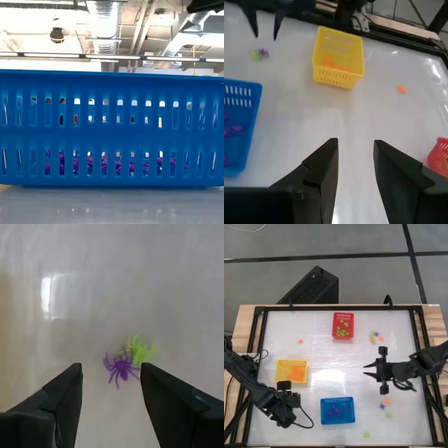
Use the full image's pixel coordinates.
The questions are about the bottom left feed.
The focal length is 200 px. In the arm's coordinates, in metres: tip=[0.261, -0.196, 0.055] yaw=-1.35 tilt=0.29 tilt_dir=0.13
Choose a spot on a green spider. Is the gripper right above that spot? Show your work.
Green spider: at (140, 351)
Spot straight below the gripper: (104, 360)
Error right in the image: about 0.026 m
Error up in the image: about 0.006 m
Image right, in the arm's axes = (cos(yaw), sin(yaw)) = (cos(-1.35), sin(-1.35)) = (0.219, -0.976)
Image up, in the arm's axes = (-sin(yaw), cos(yaw)) = (0.976, 0.219)
Move = error right * image right + error up * image up = 0.026 * (0.219, -0.976) + 0.006 * (0.976, 0.219) = (0.012, -0.024) m
Target = tip + move = (0.261, -0.196) + (0.012, -0.024) = (0.273, -0.220) m
Length of the move = sqrt(0.012^2 + (-0.024)^2) = 0.027 m
Lined up (within 0.02 m)? 0.027 >= 0.02, so no
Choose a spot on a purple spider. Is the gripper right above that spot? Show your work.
Purple spider: at (120, 368)
Spot straight below the gripper: (104, 360)
Error right in the image: about 0.012 m
Error up in the image: about -0.007 m
Image right, in the arm's axes = (cos(yaw), sin(yaw)) = (cos(-1.35), sin(-1.35)) = (0.219, -0.976)
Image up, in the arm's axes = (-sin(yaw), cos(yaw)) = (0.976, 0.219)
Move = error right * image right + error up * image up = 0.012 * (0.219, -0.976) + (-0.007) * (0.976, 0.219) = (-0.004, -0.013) m
Target = tip + move = (0.261, -0.196) + (-0.004, -0.013) = (0.257, -0.209) m
Length of the move = sqrt((-0.004)^2 + (-0.013)^2) = 0.014 m
Lined up (within 0.02 m)? 0.014 < 0.02, so yes
